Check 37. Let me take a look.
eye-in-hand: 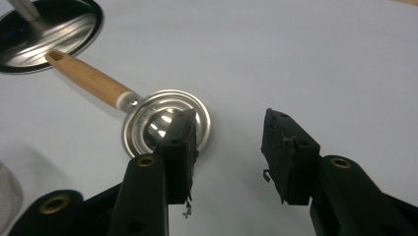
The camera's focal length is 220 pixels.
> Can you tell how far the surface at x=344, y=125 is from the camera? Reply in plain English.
The surface at x=344, y=125 has a depth from the camera of 18.4 cm.
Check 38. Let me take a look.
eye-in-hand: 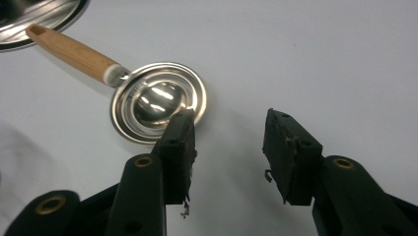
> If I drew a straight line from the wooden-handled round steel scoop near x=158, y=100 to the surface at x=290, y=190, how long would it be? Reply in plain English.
Measured point to point, the wooden-handled round steel scoop near x=158, y=100 and the surface at x=290, y=190 are 11.5 cm apart.
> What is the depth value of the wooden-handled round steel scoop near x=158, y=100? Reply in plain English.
Measured from the camera, the wooden-handled round steel scoop near x=158, y=100 is 16.1 cm away.
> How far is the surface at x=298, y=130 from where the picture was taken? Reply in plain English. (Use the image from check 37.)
The z-distance from the camera to the surface at x=298, y=130 is 8.2 cm.
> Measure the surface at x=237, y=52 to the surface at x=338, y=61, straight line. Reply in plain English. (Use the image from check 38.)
The distance of the surface at x=237, y=52 from the surface at x=338, y=61 is about 8.9 cm.
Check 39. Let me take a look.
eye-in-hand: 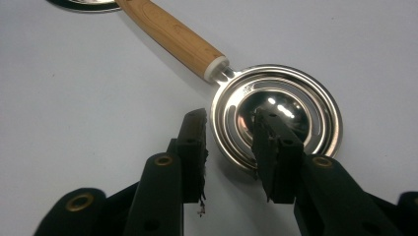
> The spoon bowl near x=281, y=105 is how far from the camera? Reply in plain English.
Seen from the camera, the spoon bowl near x=281, y=105 lies at a depth of 12.7 cm.
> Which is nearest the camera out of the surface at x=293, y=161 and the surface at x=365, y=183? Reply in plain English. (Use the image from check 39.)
Weighing the surface at x=293, y=161 against the surface at x=365, y=183 for camera distance, the nearer is the surface at x=293, y=161.
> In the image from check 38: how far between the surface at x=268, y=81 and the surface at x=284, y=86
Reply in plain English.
The surface at x=268, y=81 and the surface at x=284, y=86 are 1.3 cm apart.
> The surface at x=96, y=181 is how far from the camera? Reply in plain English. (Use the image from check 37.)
Looking through the camera, the surface at x=96, y=181 is about 17.0 cm away.
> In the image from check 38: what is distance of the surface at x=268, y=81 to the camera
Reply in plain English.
Relative to the camera, the surface at x=268, y=81 sits at a depth of 18.0 cm.
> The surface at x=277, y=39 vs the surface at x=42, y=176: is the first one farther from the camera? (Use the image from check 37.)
yep
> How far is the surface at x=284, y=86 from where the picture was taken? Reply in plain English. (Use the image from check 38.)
Looking through the camera, the surface at x=284, y=86 is about 17.8 cm away.
